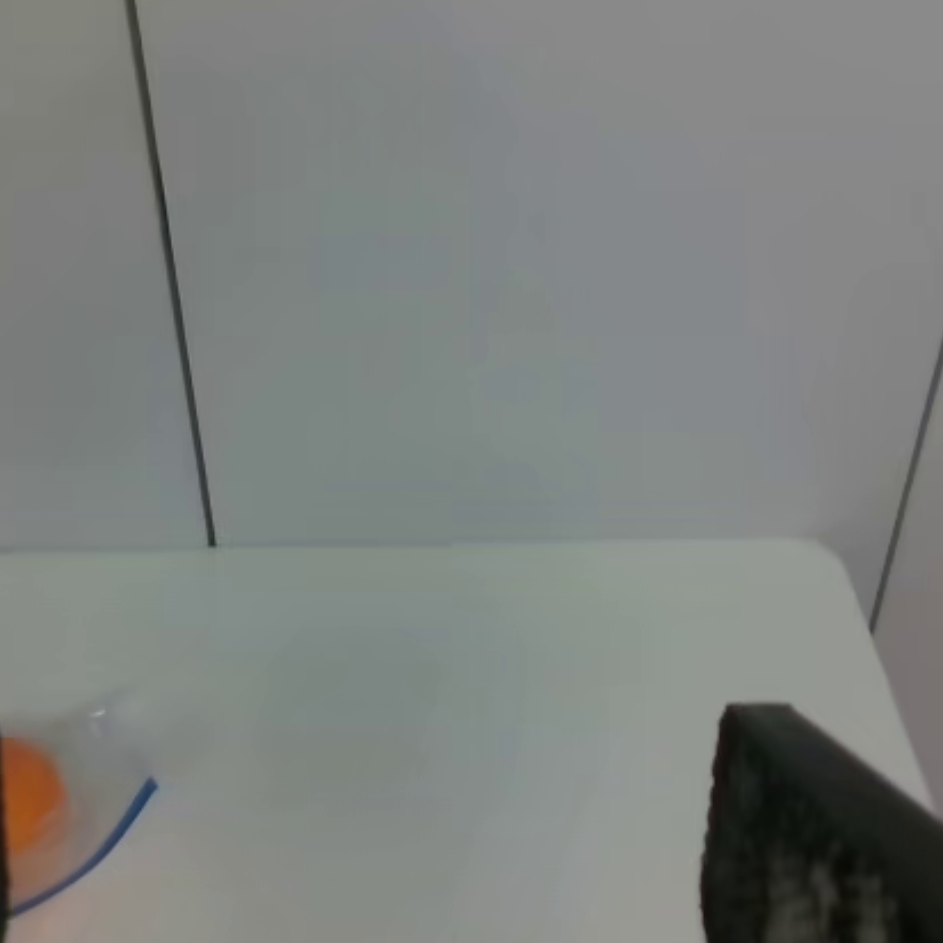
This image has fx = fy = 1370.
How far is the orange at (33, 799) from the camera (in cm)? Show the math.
True size ≈ 4.6 cm
Edge pixels: (30, 743), (36, 839)
Apparent size = sqrt((36 - 30)^2 + (839 - 743)^2) = 96 px
Depth = focal length * true size / apparent size = 1370 * 4.6 / 96 = 65.6 cm
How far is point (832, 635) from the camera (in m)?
0.688
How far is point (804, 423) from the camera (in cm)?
68.3
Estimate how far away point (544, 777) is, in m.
0.630
